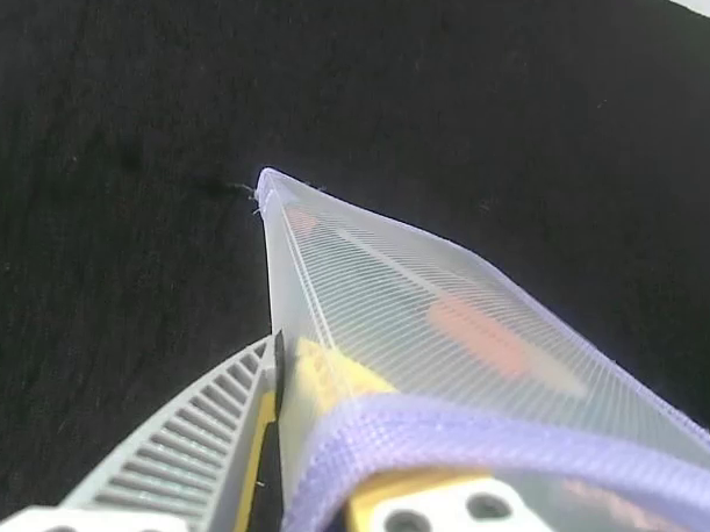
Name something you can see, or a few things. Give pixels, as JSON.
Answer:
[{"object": "pouch", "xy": [367, 280]}]

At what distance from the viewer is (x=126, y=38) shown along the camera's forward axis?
0.28 m

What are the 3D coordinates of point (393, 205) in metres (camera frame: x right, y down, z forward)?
(0.022, -0.035, 0.300)

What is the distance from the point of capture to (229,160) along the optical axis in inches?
10.95

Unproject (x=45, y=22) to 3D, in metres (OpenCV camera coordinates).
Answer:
(-0.159, -0.125, 0.266)

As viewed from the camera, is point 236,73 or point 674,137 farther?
point 674,137

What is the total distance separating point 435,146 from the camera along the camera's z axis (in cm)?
31.4

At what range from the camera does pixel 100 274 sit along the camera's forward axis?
0.816 feet

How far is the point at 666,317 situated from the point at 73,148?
350mm

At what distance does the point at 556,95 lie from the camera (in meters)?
0.34

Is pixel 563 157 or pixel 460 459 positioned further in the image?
pixel 563 157

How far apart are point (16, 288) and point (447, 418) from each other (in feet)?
0.72

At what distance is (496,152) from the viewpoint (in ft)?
1.06

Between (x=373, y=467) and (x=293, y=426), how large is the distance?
3.6 cm

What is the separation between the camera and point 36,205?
24.7 cm

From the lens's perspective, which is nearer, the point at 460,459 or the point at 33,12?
the point at 460,459

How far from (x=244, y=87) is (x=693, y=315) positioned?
1.002 ft

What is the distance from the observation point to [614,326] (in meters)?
0.32
